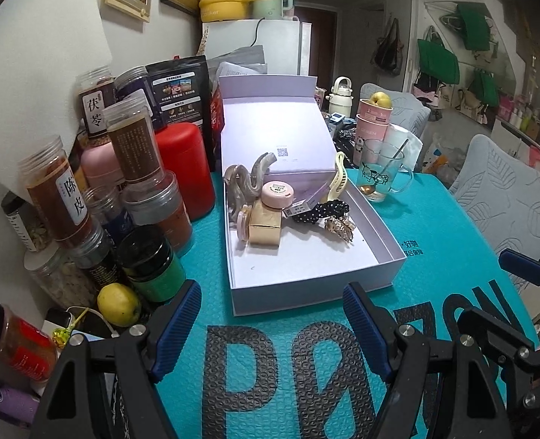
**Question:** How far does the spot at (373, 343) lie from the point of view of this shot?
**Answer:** 7.3 cm

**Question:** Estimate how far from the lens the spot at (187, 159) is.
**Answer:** 32.0 cm

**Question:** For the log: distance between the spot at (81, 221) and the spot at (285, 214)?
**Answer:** 29.2 cm

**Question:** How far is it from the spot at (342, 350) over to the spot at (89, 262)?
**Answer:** 31.3 cm

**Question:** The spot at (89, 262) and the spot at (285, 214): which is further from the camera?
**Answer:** the spot at (285, 214)

